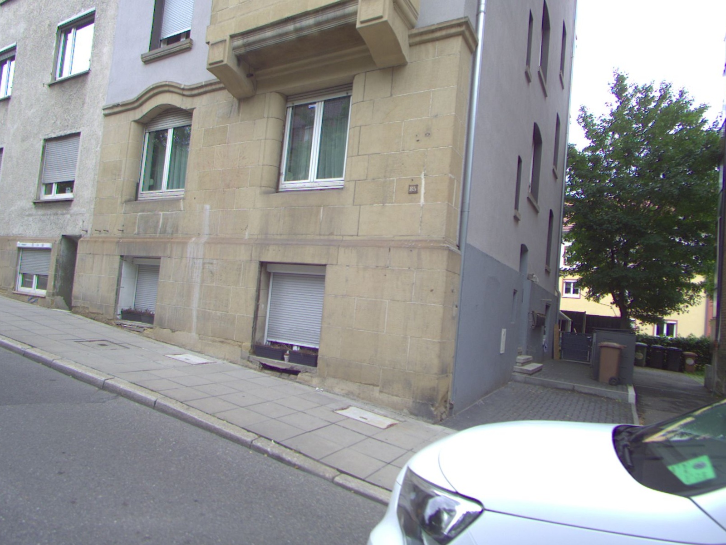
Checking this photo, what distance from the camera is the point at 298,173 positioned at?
8554 millimetres

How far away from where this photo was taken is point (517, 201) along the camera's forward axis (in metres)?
10.5

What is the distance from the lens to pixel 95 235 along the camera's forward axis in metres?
10.6

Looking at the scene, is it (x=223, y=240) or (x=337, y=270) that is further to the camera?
(x=223, y=240)

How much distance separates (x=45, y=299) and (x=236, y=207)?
6622 millimetres

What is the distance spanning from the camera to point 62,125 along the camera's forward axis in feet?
38.8

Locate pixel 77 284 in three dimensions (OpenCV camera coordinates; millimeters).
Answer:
(-6818, 273, 10577)

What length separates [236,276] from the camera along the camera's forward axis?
8034 mm

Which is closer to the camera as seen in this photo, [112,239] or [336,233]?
[336,233]

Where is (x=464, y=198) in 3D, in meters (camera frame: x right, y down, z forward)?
(1.51, -1.06, 6.73)

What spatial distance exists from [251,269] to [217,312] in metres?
1.08

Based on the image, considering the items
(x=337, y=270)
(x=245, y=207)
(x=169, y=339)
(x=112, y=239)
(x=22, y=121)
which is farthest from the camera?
(x=22, y=121)

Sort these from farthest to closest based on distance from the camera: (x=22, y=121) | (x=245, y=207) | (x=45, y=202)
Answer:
1. (x=22, y=121)
2. (x=45, y=202)
3. (x=245, y=207)

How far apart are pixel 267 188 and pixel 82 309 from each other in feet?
19.2

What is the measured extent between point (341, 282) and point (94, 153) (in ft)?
26.2

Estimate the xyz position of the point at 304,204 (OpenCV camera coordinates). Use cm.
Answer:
(-99, -109, 755)

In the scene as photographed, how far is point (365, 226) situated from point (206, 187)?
12.3 feet

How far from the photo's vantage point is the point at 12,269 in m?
12.2

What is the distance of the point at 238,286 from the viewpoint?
8.01 metres

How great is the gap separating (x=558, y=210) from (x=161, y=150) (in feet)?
43.5

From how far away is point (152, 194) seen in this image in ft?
33.0

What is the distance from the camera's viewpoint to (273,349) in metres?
7.55

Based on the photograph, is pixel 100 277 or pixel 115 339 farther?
pixel 100 277
